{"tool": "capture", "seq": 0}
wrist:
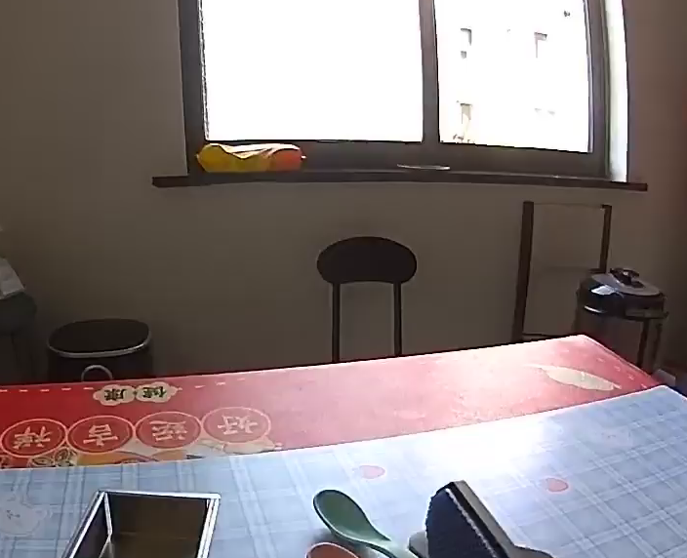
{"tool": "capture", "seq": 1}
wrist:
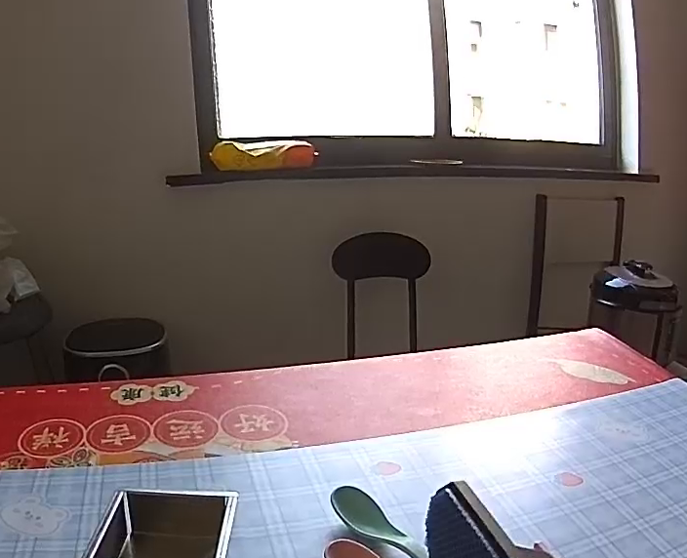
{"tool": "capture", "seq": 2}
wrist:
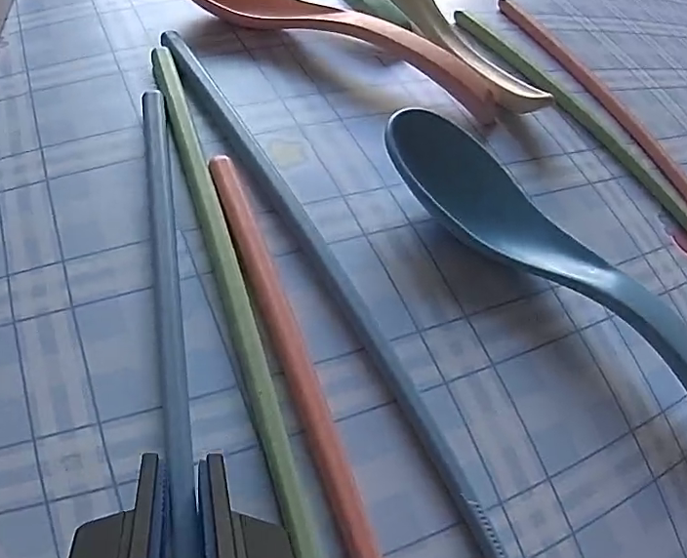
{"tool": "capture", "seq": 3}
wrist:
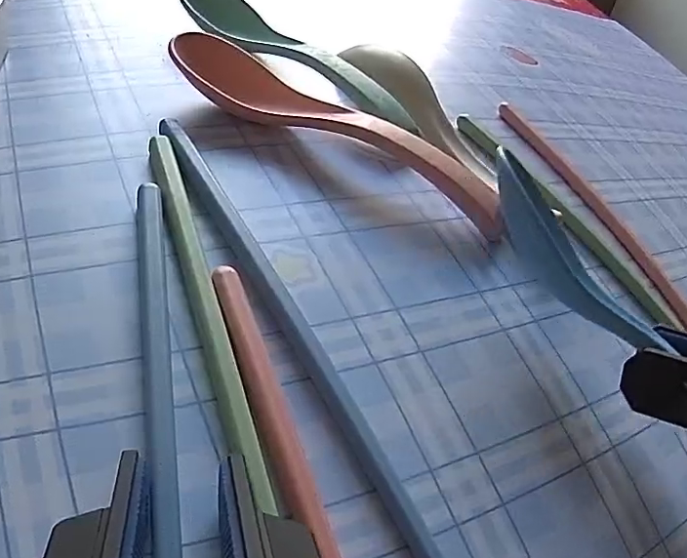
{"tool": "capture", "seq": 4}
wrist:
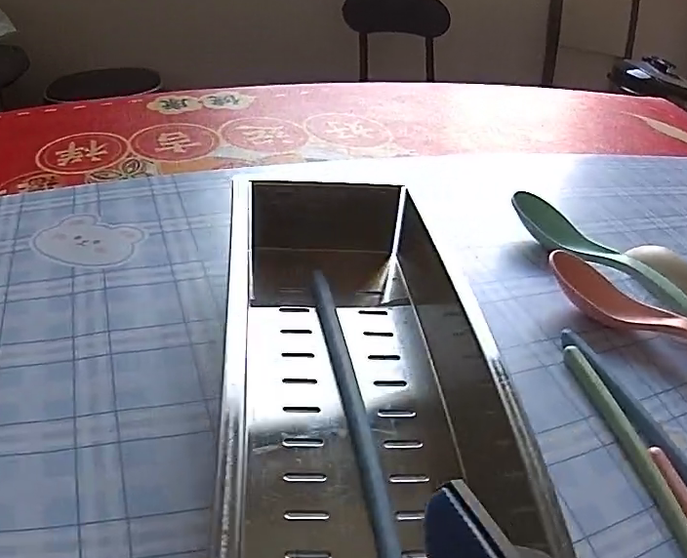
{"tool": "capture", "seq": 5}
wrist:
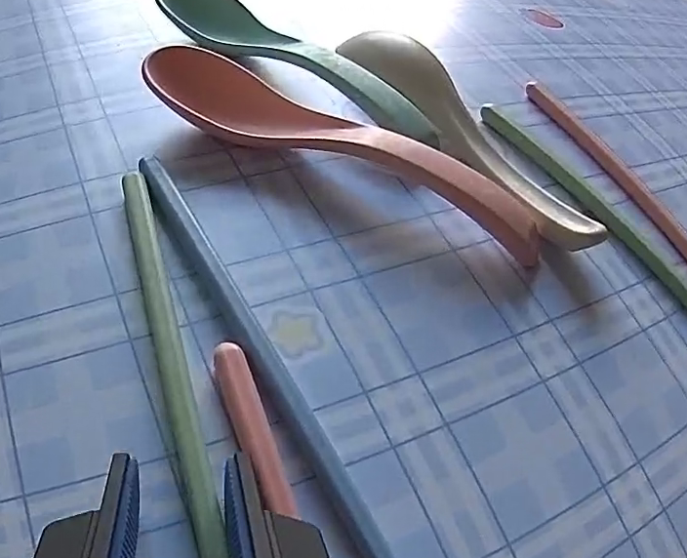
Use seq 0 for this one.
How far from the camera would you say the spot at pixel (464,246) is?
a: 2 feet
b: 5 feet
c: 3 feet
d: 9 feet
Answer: b: 5 feet
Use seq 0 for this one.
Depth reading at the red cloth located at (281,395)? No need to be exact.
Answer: 2 feet
